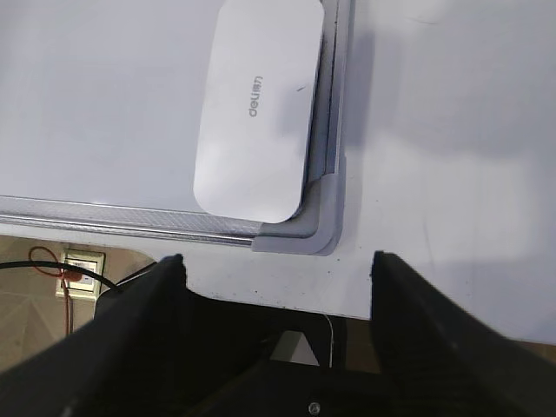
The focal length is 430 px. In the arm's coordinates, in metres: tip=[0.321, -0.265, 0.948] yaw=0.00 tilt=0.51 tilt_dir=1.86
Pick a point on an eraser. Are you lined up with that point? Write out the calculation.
Eraser: pixel (257, 109)
Spot straight below the gripper: (306, 249)
Gap right in the image ≈ -0.024 m
Gap up in the image ≈ 0.077 m
Image right, in the arm's axes = (cos(yaw), sin(yaw)) = (cos(0.00), sin(0.00)) = (1.000, 0.000)
Image up, in the arm's axes = (-sin(yaw), cos(yaw)) = (0.000, 1.000)
Move = gap right · image right + gap up · image up = -0.024 · (1.000, 0.000) + 0.077 · (0.000, 1.000) = (-0.024, 0.077) m
Goal = tip + move = (0.321, -0.265) + (-0.024, 0.077) = (0.297, -0.188) m
Distance to move = √((-0.024)² + 0.077²) = 0.081 m
Lined up (within 0.02 m)? 0.081 ≥ 0.02, so no
